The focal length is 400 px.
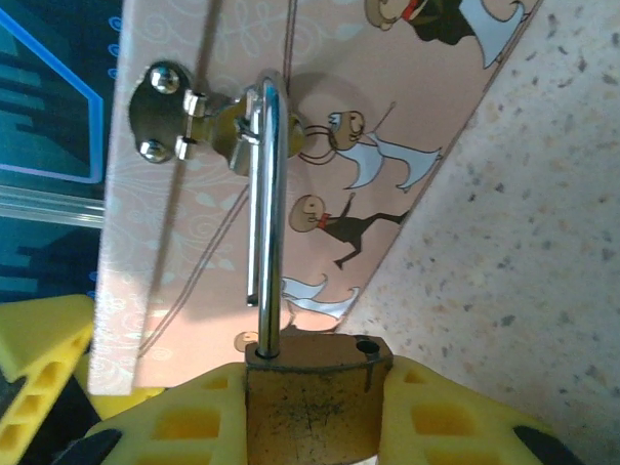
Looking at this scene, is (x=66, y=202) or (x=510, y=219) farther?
(x=66, y=202)

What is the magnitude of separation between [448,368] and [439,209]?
4.3 centimetres

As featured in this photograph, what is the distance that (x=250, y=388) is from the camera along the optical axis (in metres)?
0.078

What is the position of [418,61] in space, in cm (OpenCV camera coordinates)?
(2.4, -3.8, 9.0)

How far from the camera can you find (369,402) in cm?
8.1

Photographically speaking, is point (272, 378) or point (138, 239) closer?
point (272, 378)

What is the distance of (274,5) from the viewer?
7.4cm

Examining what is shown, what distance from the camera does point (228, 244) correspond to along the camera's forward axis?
10.6 centimetres

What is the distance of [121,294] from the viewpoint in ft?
0.350

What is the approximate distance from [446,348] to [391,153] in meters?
0.053

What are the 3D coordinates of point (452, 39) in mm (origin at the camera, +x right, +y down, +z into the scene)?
(32, -44, 91)

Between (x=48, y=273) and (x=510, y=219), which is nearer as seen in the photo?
(x=510, y=219)

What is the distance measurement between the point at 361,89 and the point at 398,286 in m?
0.064

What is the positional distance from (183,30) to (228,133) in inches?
0.78

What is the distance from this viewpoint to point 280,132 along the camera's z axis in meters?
0.073

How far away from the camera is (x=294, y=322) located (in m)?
0.142

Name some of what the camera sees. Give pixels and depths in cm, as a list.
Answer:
- padlock (310, 402): 7.4 cm
- hasp (169, 110): 7.7 cm

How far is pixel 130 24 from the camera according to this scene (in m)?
0.069
